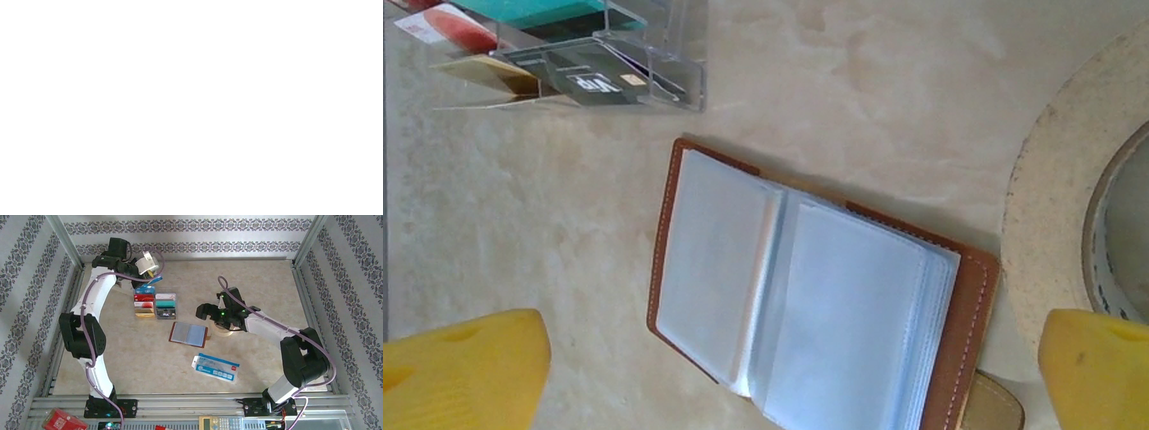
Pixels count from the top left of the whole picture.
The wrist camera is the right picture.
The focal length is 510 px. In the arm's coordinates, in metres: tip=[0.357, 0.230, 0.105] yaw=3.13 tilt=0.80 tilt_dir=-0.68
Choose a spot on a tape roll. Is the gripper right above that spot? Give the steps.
Tape roll: pixel (1054, 218)
Going straight down, the gripper lands at: (955, 260)
Gap right in the image ≈ 0.033 m
Gap up in the image ≈ 0.018 m
Image right, in the arm's axes = (cos(yaw), sin(yaw)) = (cos(3.13), sin(3.13)) = (-1.000, 0.012)
Image up, in the arm's axes = (-sin(yaw), cos(yaw)) = (-0.012, -1.000)
Move = gap right · image right + gap up · image up = 0.033 · (-1.000, 0.012) + 0.018 · (-0.012, -1.000) = (-0.033, -0.018) m
Target = tip + move = (0.357, 0.230) + (-0.033, -0.018) = (0.324, 0.212) m
Distance to move = √((-0.033)² + (-0.018)²) = 0.038 m
Lined up (within 0.02 m)? 0.038 ≥ 0.02, so no
